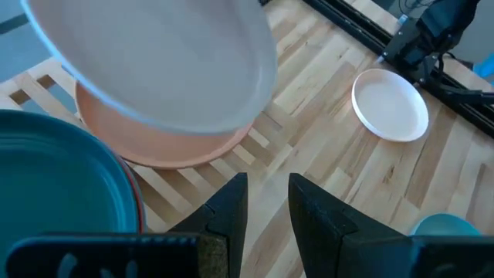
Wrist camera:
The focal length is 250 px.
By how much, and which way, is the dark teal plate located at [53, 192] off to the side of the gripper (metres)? 0.157 left
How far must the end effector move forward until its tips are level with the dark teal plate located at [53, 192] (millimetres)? 64
